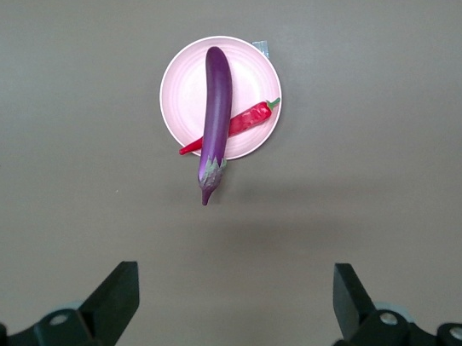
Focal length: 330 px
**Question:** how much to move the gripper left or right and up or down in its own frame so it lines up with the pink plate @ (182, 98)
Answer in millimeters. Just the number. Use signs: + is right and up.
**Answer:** [-115, 106]

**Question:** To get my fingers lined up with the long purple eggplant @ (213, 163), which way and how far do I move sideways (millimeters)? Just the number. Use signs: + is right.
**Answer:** -58

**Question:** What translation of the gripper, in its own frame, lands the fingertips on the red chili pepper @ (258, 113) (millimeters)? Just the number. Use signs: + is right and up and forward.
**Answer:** [10, 80, 359]

